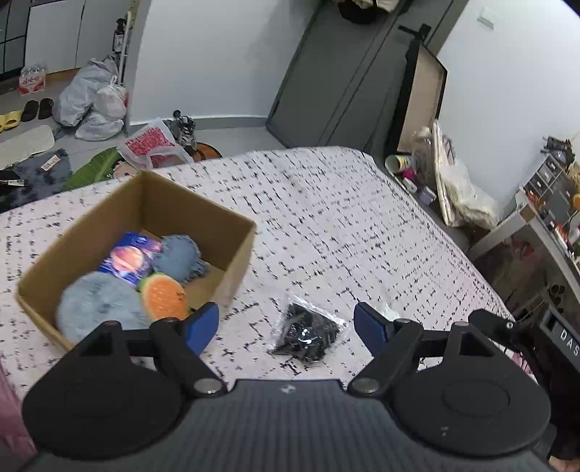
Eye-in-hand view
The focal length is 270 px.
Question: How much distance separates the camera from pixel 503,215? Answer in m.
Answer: 0.721

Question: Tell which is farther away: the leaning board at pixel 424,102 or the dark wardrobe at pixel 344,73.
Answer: dark wardrobe

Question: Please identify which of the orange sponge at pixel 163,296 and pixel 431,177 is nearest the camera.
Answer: orange sponge at pixel 163,296

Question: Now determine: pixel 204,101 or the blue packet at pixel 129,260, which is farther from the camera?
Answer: pixel 204,101

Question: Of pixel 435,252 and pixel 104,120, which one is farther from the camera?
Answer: pixel 104,120

